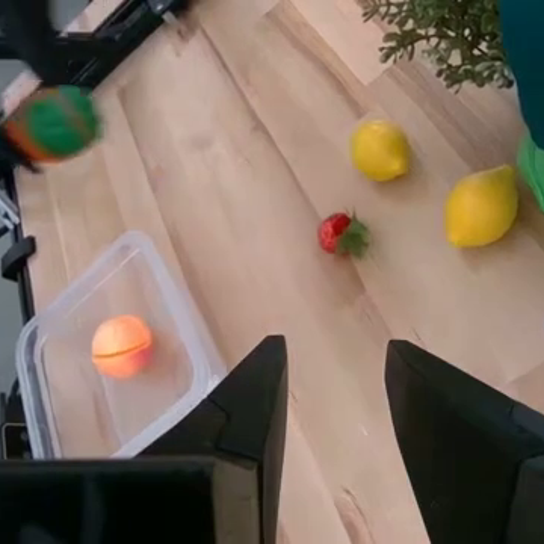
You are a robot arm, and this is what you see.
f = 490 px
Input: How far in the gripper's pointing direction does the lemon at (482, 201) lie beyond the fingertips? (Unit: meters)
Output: 0.204
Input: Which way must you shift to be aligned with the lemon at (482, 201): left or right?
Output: right
